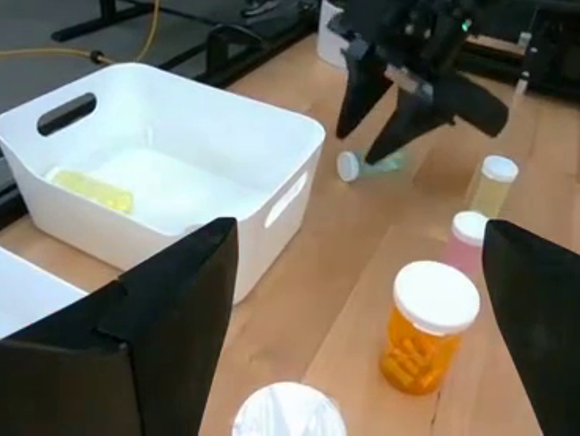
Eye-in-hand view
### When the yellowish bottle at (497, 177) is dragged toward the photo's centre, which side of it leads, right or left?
left

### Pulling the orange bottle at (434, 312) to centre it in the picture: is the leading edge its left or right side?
left

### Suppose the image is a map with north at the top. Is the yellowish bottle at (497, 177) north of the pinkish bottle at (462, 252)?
yes

